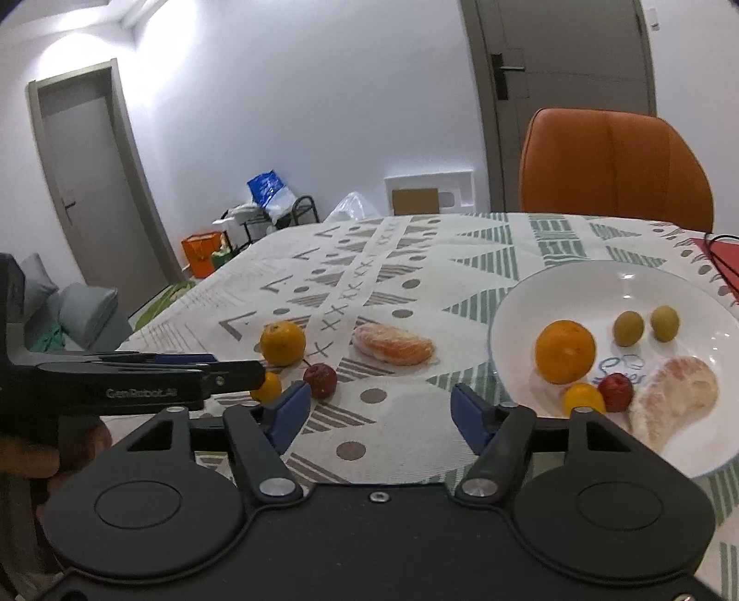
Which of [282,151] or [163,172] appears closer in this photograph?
[282,151]

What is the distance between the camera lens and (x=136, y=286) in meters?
2.266

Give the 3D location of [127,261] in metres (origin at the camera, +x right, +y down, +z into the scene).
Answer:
(-1.979, -0.345, 2.164)

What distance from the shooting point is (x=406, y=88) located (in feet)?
4.750

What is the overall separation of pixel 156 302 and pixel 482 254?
9.067 ft

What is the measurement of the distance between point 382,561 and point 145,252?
3018 millimetres

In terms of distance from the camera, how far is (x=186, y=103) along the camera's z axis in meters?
1.833

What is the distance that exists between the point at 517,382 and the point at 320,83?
74.03 inches

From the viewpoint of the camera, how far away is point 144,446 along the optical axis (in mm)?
67

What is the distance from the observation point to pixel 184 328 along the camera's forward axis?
0.370 m

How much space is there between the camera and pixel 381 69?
1424mm

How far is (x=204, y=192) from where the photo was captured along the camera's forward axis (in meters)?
2.207

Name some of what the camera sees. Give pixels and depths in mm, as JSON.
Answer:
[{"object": "white plate", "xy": [554, 291], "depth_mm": 250}, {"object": "small orange fruit", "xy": [583, 398], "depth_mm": 167}, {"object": "red fruit", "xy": [615, 392], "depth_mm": 164}]

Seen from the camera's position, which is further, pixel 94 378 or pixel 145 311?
pixel 145 311

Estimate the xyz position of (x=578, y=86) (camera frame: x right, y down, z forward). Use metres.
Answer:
(0.907, -0.997, 1.137)

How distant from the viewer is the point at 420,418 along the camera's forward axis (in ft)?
0.697

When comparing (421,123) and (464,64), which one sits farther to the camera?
(421,123)

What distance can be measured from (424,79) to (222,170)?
146.2cm
